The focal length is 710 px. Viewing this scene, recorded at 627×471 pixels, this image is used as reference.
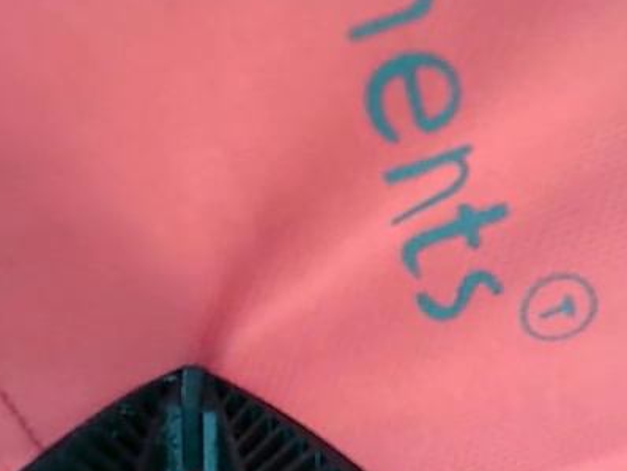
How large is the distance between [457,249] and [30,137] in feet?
0.26

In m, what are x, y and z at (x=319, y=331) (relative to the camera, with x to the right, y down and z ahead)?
(0.001, 0.018, 0.135)

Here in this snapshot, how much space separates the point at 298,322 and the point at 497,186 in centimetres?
4.4

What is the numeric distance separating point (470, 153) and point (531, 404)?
55 mm

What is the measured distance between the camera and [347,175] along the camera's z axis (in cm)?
12.9

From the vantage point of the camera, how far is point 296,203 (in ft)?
0.42

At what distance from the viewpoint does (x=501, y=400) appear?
0.15 meters

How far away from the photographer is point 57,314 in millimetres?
126

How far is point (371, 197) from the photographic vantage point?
131 mm

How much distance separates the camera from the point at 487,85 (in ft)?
0.42

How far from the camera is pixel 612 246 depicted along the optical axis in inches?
5.57

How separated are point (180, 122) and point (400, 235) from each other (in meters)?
0.04

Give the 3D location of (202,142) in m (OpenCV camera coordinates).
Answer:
(-0.019, -0.016, 0.123)

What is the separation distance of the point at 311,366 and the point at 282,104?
5.0 centimetres

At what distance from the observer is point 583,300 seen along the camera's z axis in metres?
0.14

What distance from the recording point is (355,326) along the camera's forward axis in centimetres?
13.7

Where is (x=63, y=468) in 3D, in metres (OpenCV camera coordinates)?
(-0.035, 0.033, 0.098)

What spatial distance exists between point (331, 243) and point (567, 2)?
2.22 inches
